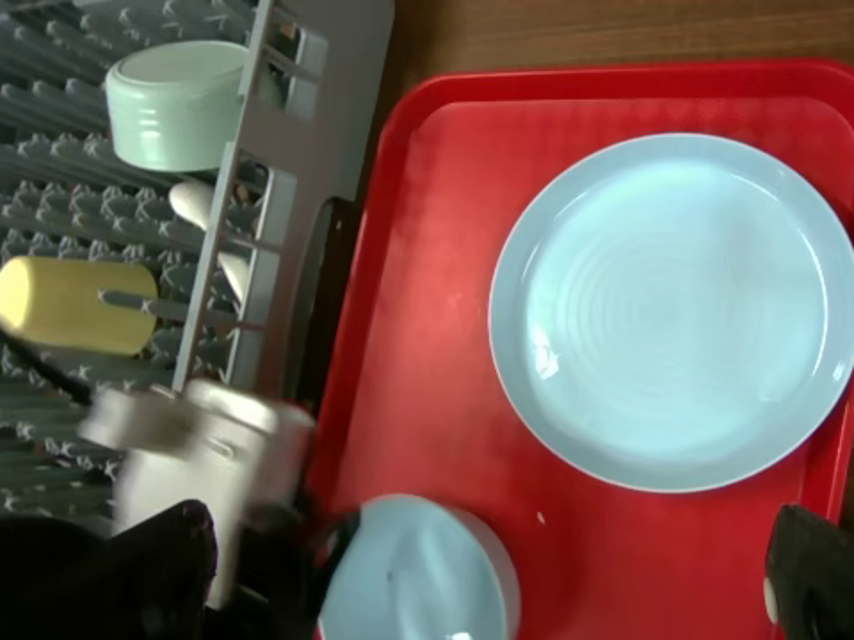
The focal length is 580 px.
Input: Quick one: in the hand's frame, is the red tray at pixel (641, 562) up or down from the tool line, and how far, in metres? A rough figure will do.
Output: 0.17 m down
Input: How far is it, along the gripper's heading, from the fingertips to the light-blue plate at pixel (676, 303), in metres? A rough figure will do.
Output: 0.21 m
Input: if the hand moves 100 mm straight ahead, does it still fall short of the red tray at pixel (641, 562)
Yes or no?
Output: Yes
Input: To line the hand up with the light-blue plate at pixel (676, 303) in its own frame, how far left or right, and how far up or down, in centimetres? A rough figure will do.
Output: 10 cm right; 5 cm down
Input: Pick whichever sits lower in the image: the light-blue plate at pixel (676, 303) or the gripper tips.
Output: The gripper tips
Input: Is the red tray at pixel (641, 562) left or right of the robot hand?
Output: Right
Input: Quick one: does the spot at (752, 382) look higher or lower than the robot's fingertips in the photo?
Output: Higher
